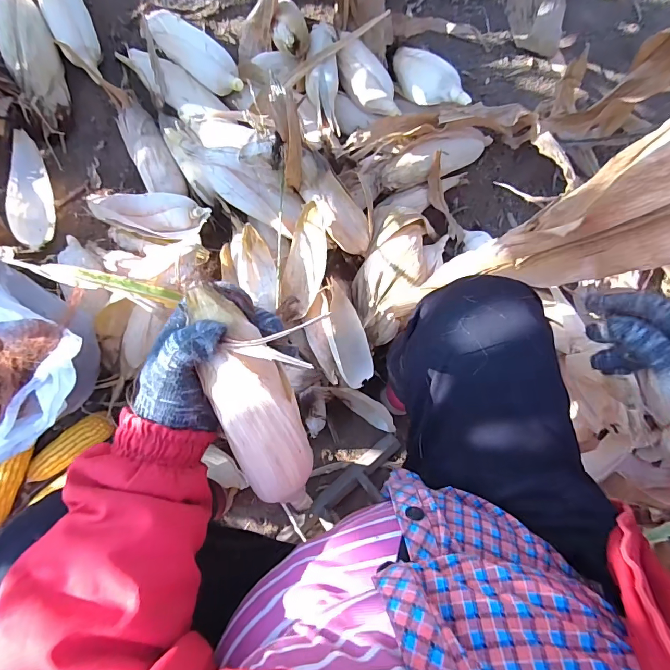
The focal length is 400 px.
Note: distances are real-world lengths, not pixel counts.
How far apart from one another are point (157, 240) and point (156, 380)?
0.44 meters

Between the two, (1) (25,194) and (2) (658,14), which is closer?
(1) (25,194)

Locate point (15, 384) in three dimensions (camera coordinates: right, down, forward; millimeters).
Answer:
(-386, 60, 482)

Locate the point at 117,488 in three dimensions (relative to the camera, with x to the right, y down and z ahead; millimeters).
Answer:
(-150, 106, 275)

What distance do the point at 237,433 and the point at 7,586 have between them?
17.0 cm

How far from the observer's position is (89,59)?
0.70 meters

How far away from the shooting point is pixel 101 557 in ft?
0.85

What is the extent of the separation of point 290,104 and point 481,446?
1.487 ft

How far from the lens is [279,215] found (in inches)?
24.58

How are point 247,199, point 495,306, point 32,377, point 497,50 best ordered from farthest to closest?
point 497,50 > point 247,199 > point 32,377 > point 495,306

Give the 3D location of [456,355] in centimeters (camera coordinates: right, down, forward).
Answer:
(11.0, 1.9, 36.1)

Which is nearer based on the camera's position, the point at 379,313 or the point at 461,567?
the point at 461,567

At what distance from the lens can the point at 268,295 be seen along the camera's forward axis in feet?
2.15

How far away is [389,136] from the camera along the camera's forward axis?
65.8 centimetres

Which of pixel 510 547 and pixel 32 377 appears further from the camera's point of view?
pixel 32 377

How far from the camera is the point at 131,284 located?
21.59 inches

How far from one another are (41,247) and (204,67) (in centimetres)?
41.8

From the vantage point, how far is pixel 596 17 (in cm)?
86.6

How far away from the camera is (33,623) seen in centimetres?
23.5

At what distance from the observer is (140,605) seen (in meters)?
0.26

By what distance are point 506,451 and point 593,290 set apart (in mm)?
619

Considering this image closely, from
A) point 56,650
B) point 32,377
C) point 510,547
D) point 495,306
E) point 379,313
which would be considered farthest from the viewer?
point 379,313

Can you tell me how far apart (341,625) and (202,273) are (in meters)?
0.56
